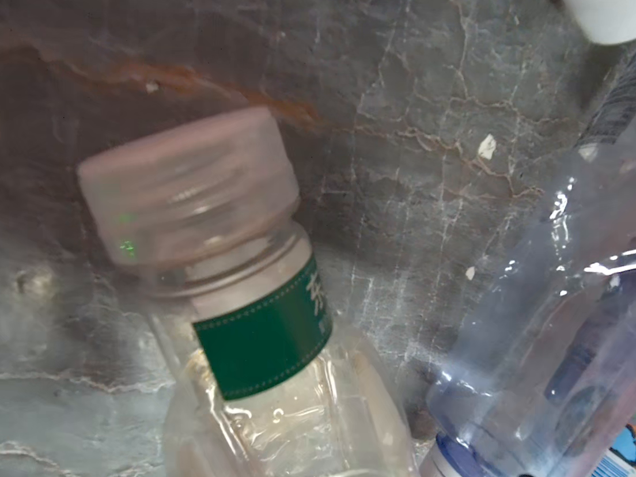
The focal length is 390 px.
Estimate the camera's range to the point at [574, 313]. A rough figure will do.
122 mm
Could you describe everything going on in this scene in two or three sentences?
A clear plastic bottle with a pale pinkish cap and a green band around its neck is in the foreground, slightly blurred. To the right is another clear, bluish plastic bottle, cut off by the edge of the picture. Behind them is a grey, marble-like surface with white veins and a rusty-brown streak.
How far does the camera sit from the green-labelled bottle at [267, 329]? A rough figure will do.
74 mm
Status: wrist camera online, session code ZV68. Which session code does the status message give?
ZV68
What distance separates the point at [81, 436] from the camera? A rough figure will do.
116 mm
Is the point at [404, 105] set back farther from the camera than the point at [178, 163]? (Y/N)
Y
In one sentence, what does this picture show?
It is a close view of clear plastic bottles against a grey, veined, stone-like surface.
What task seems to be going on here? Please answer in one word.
Grasping
